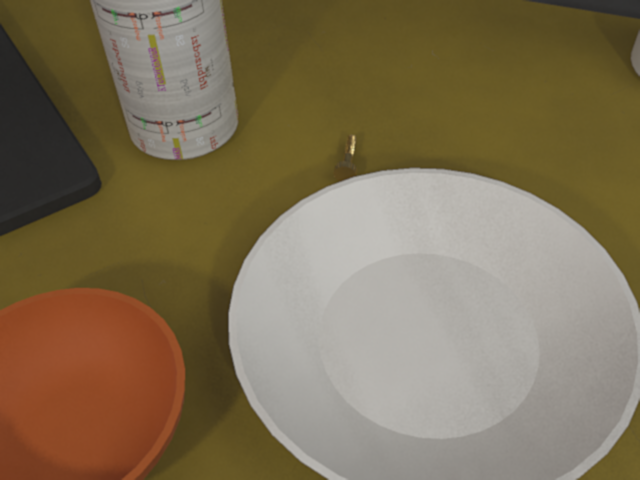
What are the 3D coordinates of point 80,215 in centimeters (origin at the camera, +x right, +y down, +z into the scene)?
(-12.2, -1.2, 36.4)

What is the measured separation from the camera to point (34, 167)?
37.1 cm

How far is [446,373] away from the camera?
294mm

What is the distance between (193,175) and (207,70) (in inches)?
2.32

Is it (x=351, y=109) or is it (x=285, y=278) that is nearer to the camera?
(x=285, y=278)

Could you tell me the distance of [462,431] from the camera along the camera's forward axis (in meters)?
0.277

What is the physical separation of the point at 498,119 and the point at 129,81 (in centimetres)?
20.2

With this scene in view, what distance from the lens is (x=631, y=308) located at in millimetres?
287

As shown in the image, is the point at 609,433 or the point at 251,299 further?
the point at 251,299

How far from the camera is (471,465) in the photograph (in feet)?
0.851

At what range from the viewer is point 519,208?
1.083 ft

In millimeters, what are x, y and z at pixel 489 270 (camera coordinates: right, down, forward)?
(78, 14, 328)

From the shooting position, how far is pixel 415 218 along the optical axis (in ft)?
1.116

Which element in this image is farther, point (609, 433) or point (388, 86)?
point (388, 86)

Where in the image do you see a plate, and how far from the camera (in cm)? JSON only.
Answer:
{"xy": [436, 332], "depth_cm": 30.7}

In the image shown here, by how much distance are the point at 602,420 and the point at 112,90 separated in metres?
0.326

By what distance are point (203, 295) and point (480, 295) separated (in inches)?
4.94

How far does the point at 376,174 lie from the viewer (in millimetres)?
342
